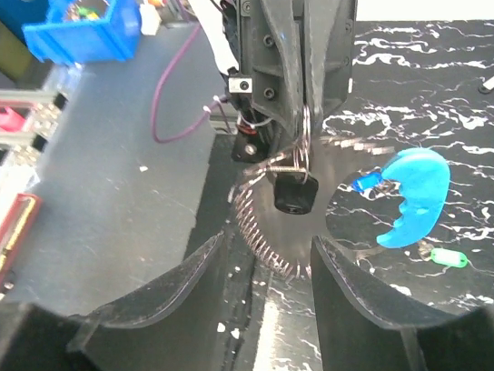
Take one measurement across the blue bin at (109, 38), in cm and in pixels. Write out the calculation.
Physical span ≈ 22.8 cm
Edge pixels: (46, 22), (140, 15)
Span in pixels = √((140 - 46)² + (22 - 15)²) = 94 px
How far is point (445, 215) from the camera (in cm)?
53.7
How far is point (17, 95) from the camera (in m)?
0.804
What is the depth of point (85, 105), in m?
0.776
